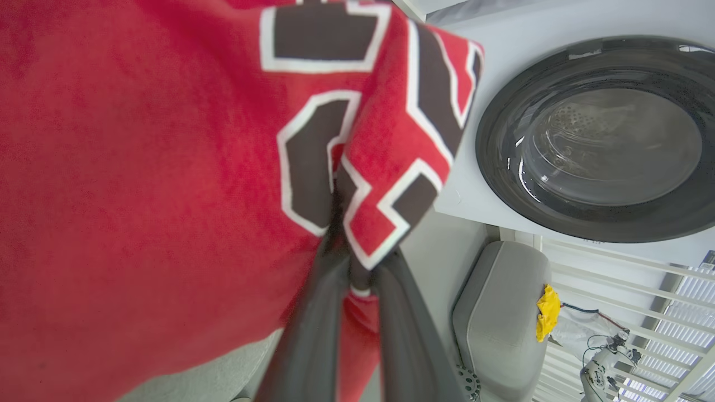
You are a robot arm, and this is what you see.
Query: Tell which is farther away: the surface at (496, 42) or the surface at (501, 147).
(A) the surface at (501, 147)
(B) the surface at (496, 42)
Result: (A) the surface at (501, 147)
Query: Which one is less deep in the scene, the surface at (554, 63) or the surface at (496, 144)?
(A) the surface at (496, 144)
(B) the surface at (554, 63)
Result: (B) the surface at (554, 63)
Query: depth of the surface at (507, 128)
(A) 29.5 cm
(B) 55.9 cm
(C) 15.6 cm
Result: (B) 55.9 cm
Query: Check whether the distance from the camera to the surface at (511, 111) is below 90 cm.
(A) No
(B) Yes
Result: (B) Yes
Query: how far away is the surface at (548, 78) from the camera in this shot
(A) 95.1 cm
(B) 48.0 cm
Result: (B) 48.0 cm
